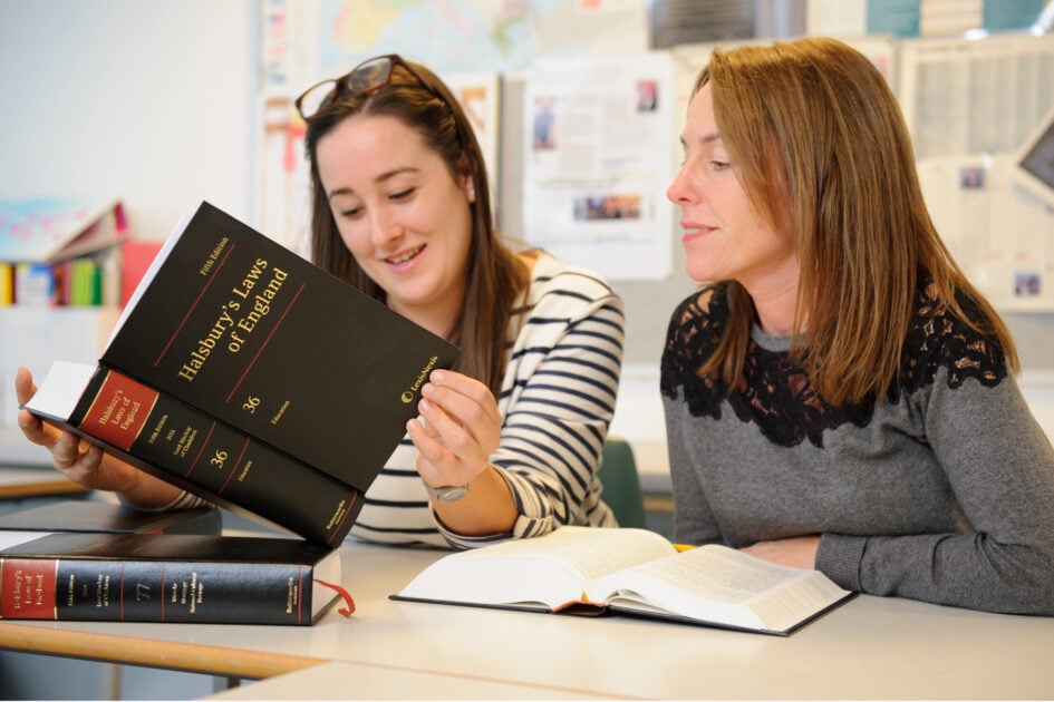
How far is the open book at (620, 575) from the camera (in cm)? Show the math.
Edges: (443, 558), (851, 595)
Physical size ~ 33.8 cm
Size in pixels = sqrt((851 - 443)**2 + (595 - 558)**2) = 410 px
Focal length ~ 1110 px
Depth = focal length * physical size / size in pixels = 1110 * 33.8 / 410 = 91.5 cm
